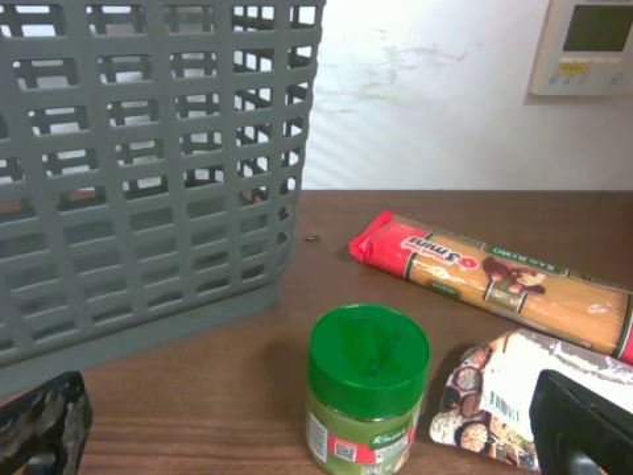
Which is at less depth: the surface at (340, 272) or the surface at (437, 400)?
the surface at (437, 400)
Distance from the surface at (437, 400) to the surface at (340, 272)?
around 171 mm
What's the camera's distance to the surface at (89, 86)?
around 208 mm
